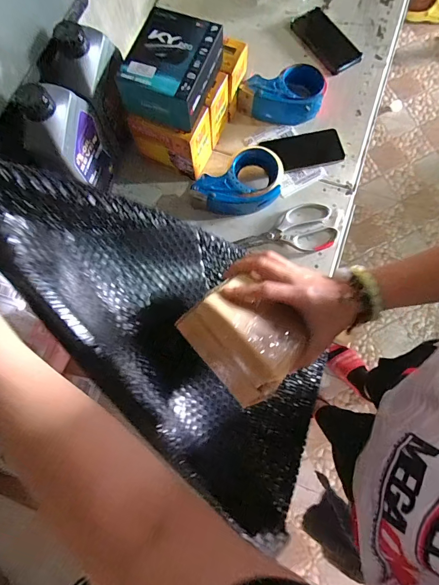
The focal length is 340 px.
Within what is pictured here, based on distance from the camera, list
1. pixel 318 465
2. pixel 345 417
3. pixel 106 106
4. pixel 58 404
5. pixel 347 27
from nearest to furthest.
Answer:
pixel 58 404, pixel 106 106, pixel 347 27, pixel 345 417, pixel 318 465

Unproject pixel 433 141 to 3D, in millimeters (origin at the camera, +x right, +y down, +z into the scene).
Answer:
(1001, -707, 1583)

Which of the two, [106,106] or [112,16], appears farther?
[112,16]

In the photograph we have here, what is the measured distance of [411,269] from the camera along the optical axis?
0.385m

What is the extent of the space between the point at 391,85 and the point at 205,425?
193.2 cm

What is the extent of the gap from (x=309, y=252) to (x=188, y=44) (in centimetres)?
37.7

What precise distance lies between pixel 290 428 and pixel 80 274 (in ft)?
1.271

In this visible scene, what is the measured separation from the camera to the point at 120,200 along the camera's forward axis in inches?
17.99

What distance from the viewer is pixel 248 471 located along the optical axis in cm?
49.5

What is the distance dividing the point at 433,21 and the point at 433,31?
60 mm

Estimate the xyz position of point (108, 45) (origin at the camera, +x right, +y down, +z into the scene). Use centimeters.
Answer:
(-16.1, -36.0, 49.5)

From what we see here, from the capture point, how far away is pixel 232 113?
2.174 ft

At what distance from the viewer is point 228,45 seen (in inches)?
23.50

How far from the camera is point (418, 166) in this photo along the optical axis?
153.8 centimetres

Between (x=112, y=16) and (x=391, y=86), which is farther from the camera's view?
(x=391, y=86)

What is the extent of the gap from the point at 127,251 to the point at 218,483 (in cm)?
34.0

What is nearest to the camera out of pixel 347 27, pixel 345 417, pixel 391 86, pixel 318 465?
pixel 347 27

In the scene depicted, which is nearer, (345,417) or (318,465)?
(345,417)

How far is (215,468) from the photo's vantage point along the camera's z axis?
46.3cm

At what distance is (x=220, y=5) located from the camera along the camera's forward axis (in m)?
0.778

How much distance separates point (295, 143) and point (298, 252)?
0.756ft

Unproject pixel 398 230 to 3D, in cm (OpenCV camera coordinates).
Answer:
(76.8, -26.5, 145.5)

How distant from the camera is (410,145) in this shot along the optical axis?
5.181 ft
